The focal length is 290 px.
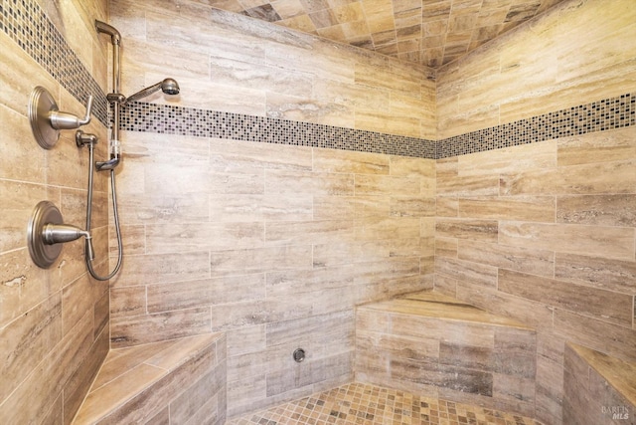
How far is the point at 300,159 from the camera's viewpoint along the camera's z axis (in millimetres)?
2059

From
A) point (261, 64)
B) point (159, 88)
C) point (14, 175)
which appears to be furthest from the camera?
point (261, 64)

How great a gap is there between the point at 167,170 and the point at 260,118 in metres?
0.68

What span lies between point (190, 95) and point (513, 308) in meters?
2.59

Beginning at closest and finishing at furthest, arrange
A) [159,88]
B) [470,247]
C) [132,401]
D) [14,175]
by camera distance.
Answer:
[14,175] < [132,401] < [159,88] < [470,247]

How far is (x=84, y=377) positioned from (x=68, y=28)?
147cm

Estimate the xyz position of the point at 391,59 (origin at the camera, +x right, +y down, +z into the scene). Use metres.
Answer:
(0.60, -1.26, 2.38)

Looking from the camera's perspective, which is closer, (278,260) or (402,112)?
(278,260)

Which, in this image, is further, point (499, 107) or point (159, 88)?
point (499, 107)

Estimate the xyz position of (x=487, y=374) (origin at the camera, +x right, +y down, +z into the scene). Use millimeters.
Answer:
(1156, 1105, 1971)

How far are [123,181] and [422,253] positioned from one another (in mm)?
2304

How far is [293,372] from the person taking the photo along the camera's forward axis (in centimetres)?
205

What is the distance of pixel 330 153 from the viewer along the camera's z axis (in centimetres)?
216

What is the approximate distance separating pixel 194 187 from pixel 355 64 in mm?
1518

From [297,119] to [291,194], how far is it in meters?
0.53

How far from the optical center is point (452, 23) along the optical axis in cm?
195

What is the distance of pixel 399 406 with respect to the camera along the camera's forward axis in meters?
1.96

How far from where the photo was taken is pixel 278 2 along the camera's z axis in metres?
1.76

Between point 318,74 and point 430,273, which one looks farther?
point 430,273

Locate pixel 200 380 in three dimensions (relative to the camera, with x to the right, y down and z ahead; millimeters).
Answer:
(-663, 945, 1626)

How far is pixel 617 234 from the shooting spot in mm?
1557

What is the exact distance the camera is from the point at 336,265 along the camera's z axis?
7.22 feet

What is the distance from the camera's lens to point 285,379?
203cm
